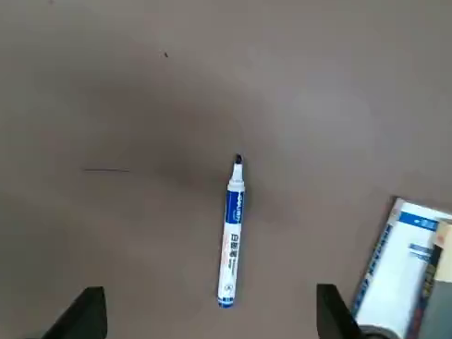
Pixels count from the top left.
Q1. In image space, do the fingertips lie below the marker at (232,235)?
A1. Yes.

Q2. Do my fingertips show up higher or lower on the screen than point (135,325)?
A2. Higher.

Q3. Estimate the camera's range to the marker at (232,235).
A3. Roughly 30.9 cm.

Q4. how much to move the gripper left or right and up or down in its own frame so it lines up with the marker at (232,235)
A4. 0.7 cm to the right; 2.6 cm down.

